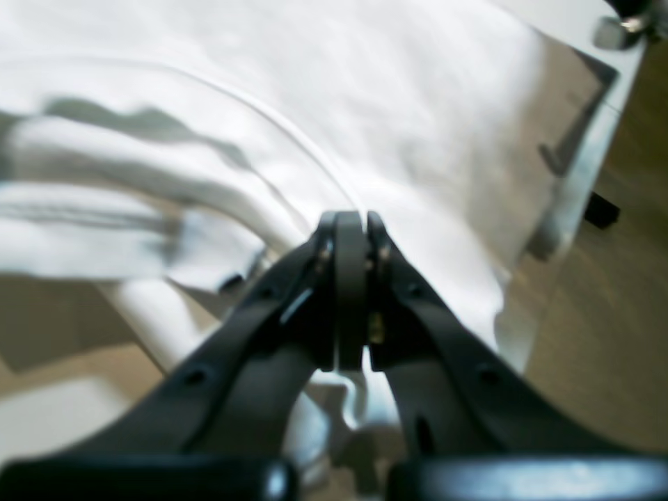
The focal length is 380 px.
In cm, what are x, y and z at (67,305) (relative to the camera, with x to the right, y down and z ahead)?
(-11.3, 2.3, 16.3)

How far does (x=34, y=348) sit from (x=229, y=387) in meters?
0.143

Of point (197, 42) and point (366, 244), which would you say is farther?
point (197, 42)

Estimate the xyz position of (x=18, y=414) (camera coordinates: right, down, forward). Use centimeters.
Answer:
(-12.2, 6.4, 14.9)

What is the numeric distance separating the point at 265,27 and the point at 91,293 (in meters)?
0.166

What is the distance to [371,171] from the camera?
197 mm

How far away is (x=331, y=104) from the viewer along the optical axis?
200 millimetres

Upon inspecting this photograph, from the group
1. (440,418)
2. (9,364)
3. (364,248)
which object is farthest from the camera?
(9,364)

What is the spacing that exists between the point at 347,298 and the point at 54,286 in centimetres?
13.9

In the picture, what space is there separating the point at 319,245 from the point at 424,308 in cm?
3.6

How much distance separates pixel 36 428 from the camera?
148mm

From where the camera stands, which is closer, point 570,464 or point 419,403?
point 570,464

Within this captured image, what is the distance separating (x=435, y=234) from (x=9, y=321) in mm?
193

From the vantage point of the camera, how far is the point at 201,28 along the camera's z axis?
210mm

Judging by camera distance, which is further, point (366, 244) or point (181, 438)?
point (366, 244)

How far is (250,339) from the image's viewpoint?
72mm

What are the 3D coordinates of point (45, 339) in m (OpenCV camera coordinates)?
(-0.118, 0.037, 0.158)

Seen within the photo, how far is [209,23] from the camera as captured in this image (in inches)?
8.35

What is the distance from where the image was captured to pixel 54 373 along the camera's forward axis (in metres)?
0.155

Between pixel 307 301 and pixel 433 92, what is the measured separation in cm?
18.4

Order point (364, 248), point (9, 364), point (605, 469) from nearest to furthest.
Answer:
point (605, 469), point (364, 248), point (9, 364)

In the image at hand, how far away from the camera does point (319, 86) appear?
203 millimetres

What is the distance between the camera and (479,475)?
37 millimetres
